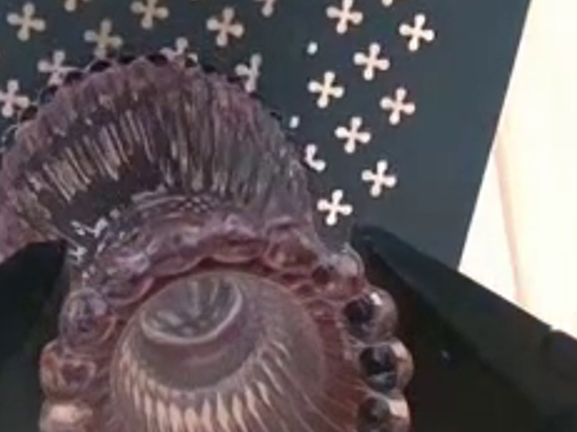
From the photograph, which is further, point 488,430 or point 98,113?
point 98,113

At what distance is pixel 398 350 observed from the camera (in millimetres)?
89

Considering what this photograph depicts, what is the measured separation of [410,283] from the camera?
0.305ft

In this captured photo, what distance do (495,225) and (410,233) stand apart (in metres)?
0.170

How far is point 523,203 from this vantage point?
348 millimetres

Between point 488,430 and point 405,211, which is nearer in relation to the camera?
point 488,430

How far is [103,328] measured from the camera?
0.082 m

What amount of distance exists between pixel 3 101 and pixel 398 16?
84 mm

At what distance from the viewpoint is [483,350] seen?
0.078 meters

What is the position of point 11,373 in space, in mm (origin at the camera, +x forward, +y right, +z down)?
(68, -24, 14)

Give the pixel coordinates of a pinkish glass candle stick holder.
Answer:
(188,308)

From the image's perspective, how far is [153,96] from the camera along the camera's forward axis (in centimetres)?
11.9

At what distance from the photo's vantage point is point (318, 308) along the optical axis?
9.1 cm

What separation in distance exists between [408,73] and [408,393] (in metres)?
0.100

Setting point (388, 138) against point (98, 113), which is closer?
point (98, 113)

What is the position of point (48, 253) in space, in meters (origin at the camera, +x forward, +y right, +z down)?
(0.092, -0.028, 0.004)

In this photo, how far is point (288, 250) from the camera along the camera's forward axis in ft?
0.287
